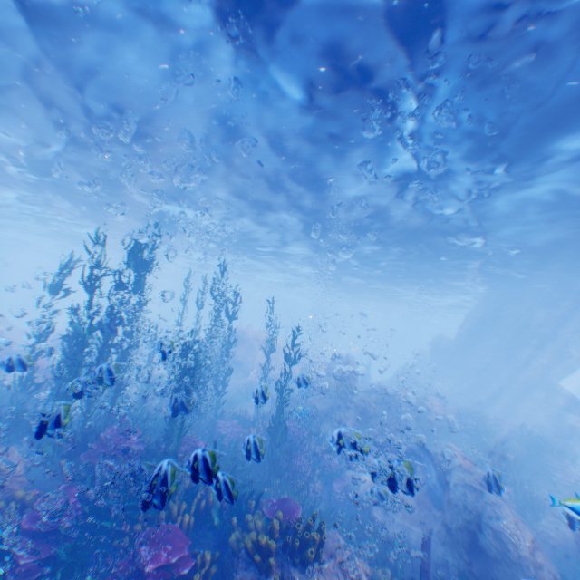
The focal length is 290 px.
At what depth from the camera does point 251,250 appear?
27.4m

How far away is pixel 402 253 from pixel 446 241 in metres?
3.70

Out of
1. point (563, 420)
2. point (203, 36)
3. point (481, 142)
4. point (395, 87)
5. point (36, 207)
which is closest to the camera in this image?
point (203, 36)

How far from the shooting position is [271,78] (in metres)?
8.30

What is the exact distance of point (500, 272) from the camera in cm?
2200

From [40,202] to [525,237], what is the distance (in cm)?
3388

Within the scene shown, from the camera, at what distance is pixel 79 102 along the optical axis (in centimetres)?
1068

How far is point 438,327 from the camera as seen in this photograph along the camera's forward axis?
70625 millimetres

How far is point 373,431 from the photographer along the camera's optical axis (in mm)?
16875

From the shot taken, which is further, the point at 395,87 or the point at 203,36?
the point at 395,87

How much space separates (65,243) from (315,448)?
43.1 metres

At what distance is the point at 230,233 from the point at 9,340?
1728 cm

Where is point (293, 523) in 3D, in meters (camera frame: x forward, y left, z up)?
(6.57, -0.07, -5.29)

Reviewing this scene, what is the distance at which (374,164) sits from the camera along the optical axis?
37.6 ft

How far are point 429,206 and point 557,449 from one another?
52.4 ft

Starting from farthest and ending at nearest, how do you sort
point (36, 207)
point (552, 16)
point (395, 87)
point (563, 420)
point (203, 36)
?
point (36, 207), point (563, 420), point (395, 87), point (203, 36), point (552, 16)

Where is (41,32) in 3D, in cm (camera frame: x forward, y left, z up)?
(803, 689, 714)

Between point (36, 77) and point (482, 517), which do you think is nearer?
point (482, 517)

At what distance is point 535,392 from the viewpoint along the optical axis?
1085 inches

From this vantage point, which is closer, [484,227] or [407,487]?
[407,487]

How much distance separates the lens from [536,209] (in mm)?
12789

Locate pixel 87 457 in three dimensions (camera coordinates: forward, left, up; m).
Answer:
(8.10, 5.66, -4.67)

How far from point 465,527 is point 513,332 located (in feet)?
77.3
